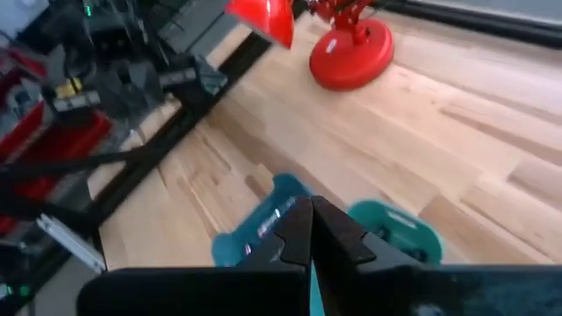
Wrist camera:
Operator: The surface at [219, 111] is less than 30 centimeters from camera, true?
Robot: no
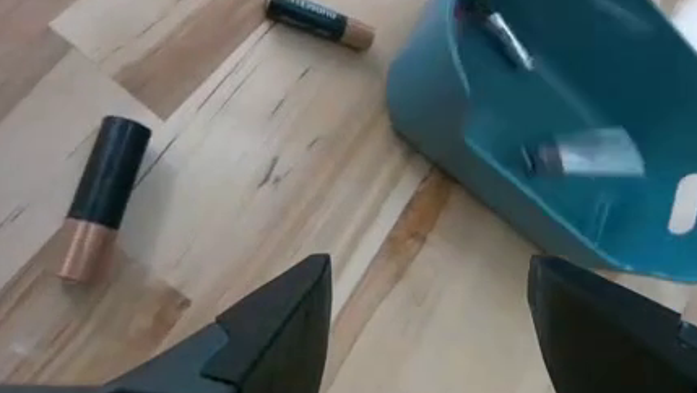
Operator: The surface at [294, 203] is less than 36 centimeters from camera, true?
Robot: yes
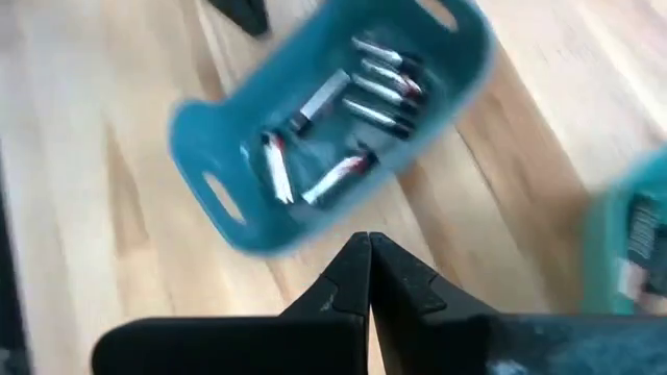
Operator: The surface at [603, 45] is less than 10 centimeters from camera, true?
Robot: no
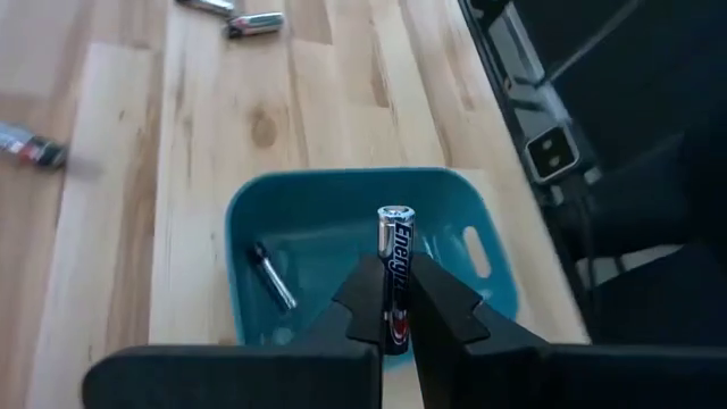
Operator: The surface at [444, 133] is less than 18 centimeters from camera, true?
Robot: no
